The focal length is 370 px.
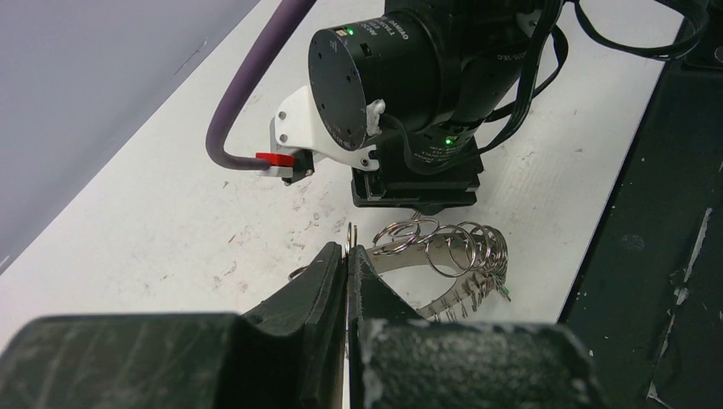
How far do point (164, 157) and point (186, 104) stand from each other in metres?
0.118

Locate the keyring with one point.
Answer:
(446,252)

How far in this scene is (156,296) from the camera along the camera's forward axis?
17.41 inches

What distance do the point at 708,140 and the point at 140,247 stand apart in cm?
64.0

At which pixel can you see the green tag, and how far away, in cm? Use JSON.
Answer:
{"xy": [506, 292], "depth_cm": 31.4}

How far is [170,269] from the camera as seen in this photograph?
1.499 feet

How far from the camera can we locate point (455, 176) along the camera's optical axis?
27.4 centimetres

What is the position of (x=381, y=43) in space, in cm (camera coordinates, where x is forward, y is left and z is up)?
(15.6, -0.9, 7.0)

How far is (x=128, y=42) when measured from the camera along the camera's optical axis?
2.082ft

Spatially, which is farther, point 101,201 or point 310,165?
point 101,201

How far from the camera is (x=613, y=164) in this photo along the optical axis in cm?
34.1

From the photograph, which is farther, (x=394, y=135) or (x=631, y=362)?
(x=631, y=362)

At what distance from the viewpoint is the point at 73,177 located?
63.0 centimetres

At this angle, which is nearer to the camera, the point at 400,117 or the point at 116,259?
the point at 400,117

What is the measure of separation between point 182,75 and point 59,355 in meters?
0.796

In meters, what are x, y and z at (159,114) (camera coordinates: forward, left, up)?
(0.655, 0.357, 0.169)

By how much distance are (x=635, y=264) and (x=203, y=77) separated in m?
0.693

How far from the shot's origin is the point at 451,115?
187 millimetres

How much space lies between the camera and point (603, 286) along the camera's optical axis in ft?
0.962
